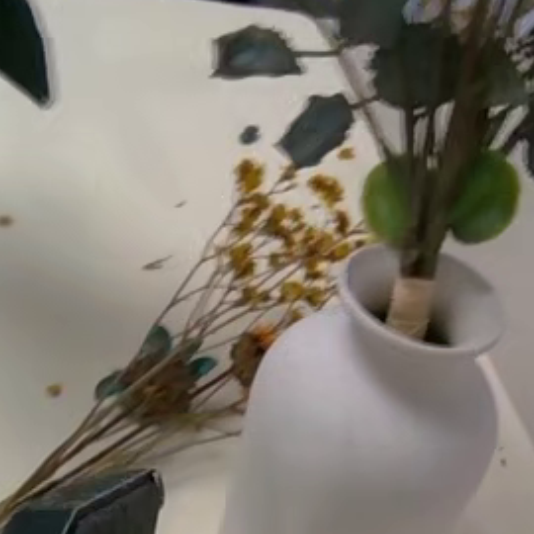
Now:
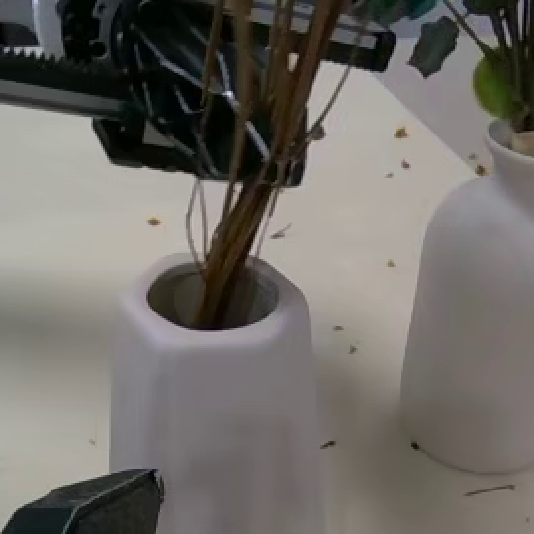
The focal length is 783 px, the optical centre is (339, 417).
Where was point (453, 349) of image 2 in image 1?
[273, 522]
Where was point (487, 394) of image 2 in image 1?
out of view
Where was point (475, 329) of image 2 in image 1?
[301, 510]
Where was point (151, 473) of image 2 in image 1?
on the gripper
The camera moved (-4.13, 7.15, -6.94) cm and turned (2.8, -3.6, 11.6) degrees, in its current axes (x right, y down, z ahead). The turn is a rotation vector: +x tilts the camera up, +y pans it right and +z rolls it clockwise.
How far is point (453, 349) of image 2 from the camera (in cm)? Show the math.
In image 1: (273, 522)
Lens distortion: small
Corrected for the turn = (273, 522) rotated by (-2.8, 3.6, -11.6) degrees = (348, 567)
Shift in y = 567 - 349 = 218 px
Pixels from centre = 567 - 417 = 150 px
Depth = (focal length * move down - pixels from centre * move ahead) / shift = (783 * 7.15 - 150 * (-6.94)) / 218 = (5598.45 - (-1041)) / 218 = 6639.45 / 218 = 30.5 cm
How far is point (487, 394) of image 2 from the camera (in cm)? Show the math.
In image 1: out of view, so can't triangulate
Estimated depth ≈ 31.0 cm
